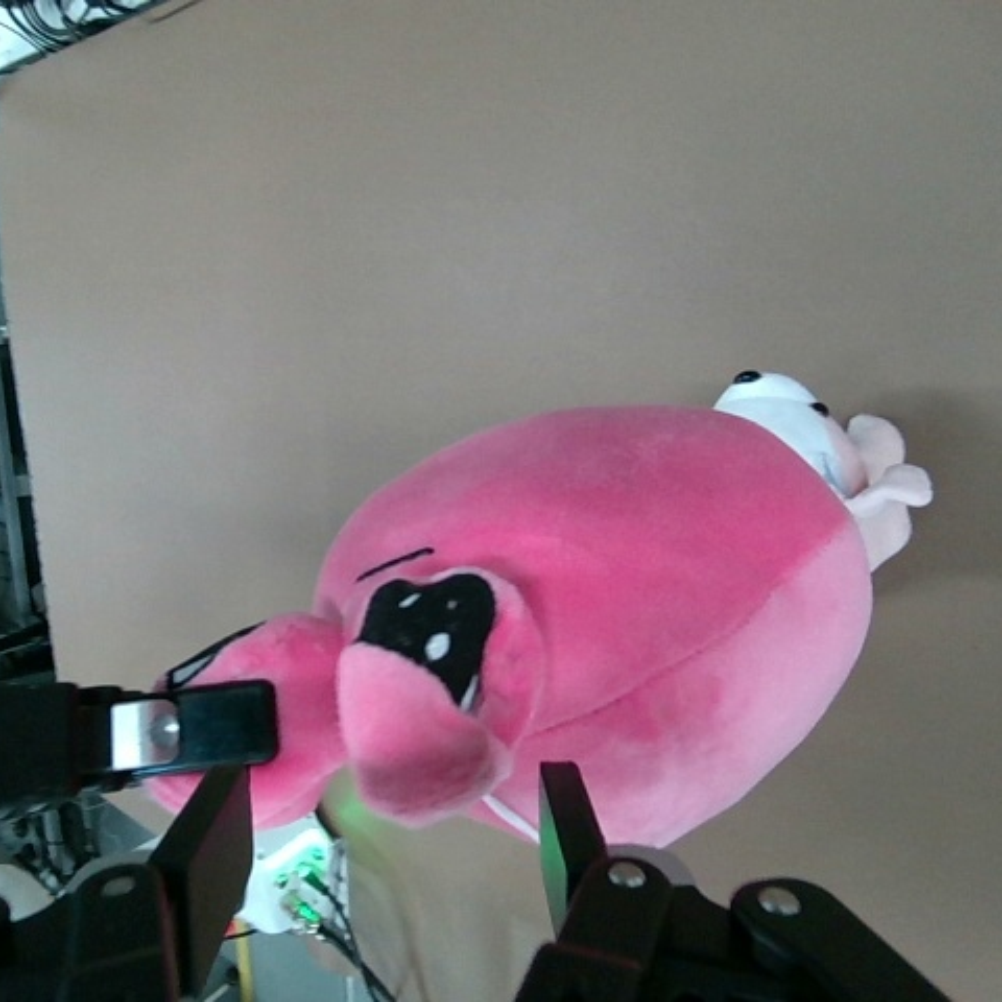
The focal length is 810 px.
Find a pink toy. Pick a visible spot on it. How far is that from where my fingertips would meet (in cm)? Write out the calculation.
Where the fingertips would meet: pixel (392, 798), depth ≈ 16.4 cm
Pink toy: pixel (623, 593), depth ≈ 17.3 cm
Ahead = object depth − fingertip depth = 17.3 − 16.4 = 0.9 cm
Right of the fingertips ≈ 4.9 cm
Down from the fingertips ≈ -4.1 cm
Distance = √(ahead² + right² + down²) = √(0.9² + 4.9² + (-4.1)²) = 6.5 cm
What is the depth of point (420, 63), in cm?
72.6
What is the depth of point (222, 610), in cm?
109.0
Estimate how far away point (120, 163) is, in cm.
106.1
